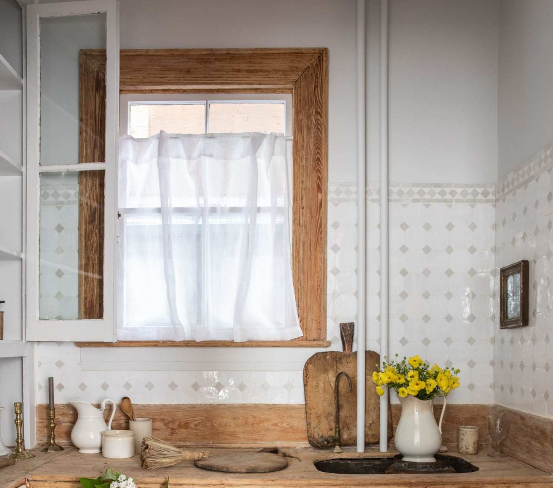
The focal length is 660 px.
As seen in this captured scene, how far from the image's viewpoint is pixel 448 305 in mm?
2984

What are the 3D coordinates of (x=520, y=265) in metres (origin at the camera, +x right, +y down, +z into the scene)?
(0.96, 0.09, 2.60)

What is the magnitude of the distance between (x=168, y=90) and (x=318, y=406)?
161 centimetres

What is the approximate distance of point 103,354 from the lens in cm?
298

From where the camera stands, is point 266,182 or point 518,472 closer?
point 518,472

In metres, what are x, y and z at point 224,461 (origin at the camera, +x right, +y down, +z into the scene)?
(-0.20, 0.82, 2.50)

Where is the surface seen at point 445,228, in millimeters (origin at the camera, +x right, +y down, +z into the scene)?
(769, -71, 3012)

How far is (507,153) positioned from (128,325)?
72.4 inches

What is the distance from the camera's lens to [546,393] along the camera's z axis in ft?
7.77

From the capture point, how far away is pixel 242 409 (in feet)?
9.63

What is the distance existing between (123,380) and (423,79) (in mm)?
1937

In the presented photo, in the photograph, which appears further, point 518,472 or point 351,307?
point 351,307

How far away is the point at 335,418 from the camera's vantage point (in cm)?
282

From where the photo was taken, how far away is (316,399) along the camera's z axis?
9.56ft

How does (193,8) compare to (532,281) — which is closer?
(532,281)

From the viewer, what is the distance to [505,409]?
9.06 feet

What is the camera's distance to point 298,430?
2.93 m

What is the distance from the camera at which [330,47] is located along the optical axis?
10.0 ft

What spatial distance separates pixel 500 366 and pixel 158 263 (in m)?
1.57

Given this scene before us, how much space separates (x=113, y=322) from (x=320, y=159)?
3.81 ft

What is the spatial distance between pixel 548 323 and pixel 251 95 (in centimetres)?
165
